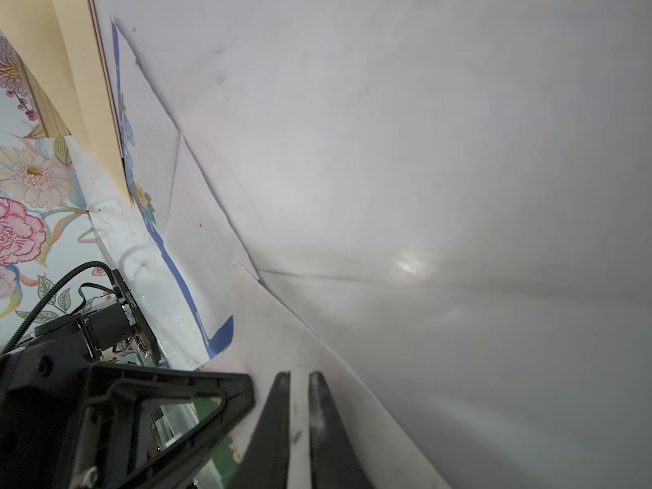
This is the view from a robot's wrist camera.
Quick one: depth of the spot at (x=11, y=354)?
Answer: 3.9 in.
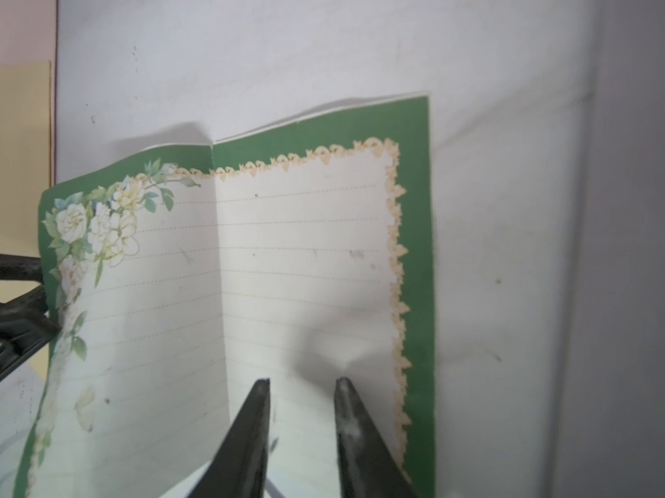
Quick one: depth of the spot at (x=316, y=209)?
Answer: 3.8 in.
